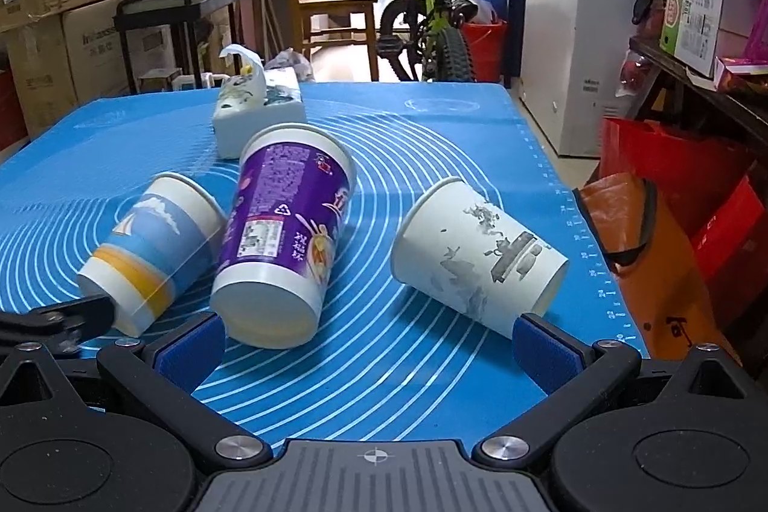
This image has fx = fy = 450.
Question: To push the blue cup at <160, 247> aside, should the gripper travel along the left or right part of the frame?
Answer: Left

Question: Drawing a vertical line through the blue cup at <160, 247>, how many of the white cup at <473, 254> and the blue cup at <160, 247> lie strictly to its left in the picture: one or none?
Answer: None

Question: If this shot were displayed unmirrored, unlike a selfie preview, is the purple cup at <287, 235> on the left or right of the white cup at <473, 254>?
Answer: Left

